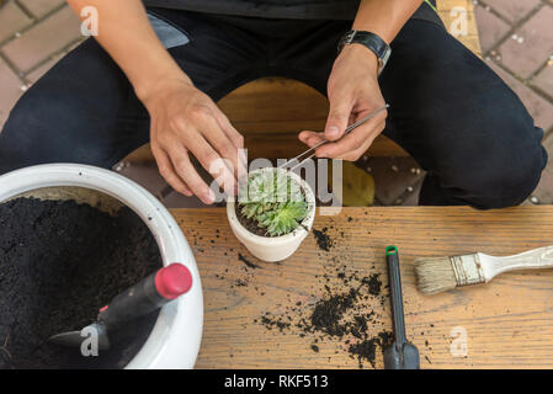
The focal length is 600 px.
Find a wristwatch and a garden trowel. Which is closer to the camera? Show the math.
Wristwatch: at (368, 43), depth ≈ 77.2 cm
Garden trowel: at (132, 305), depth ≈ 57.0 cm
Comparison: 57.0 < 77.2
Closer: garden trowel
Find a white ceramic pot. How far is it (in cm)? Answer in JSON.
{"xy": [274, 243], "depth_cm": 67.6}
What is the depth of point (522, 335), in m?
0.72
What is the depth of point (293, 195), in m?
0.68
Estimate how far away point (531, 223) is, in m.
0.79
